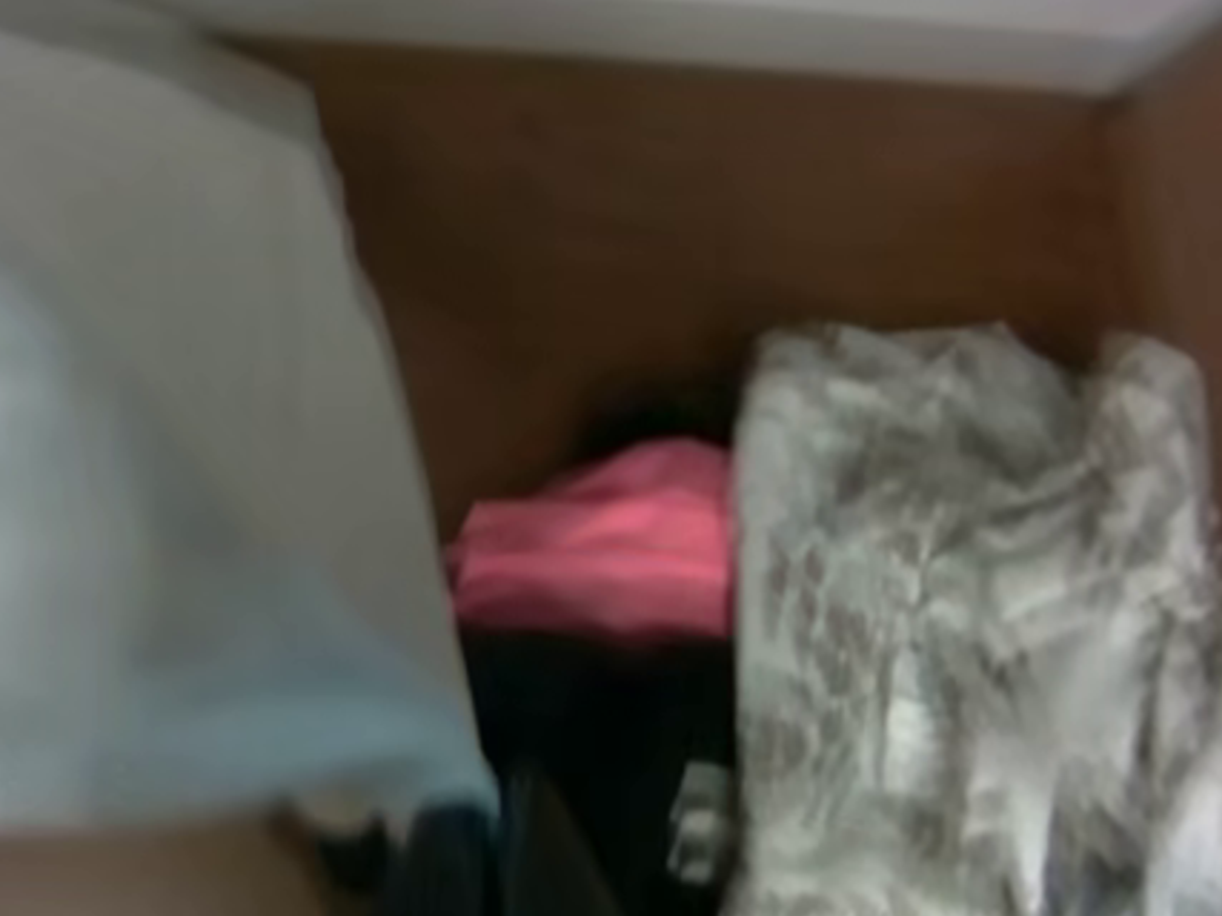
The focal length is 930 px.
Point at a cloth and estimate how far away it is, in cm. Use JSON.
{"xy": [596, 562], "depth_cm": 37.1}
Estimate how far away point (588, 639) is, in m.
0.35
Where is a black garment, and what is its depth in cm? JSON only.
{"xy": [608, 714], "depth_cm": 34.2}
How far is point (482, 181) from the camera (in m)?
0.45
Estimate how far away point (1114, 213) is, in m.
0.55
